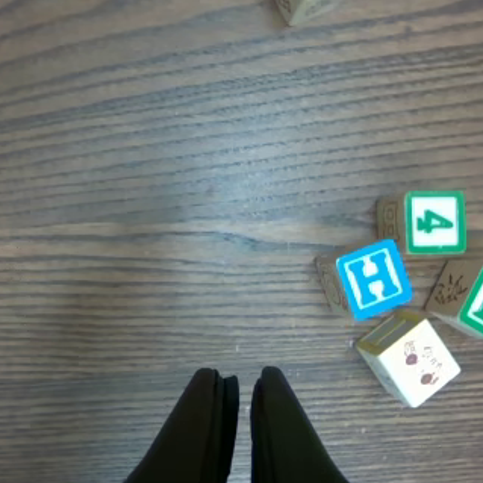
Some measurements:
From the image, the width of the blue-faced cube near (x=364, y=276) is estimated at 0.038 m.
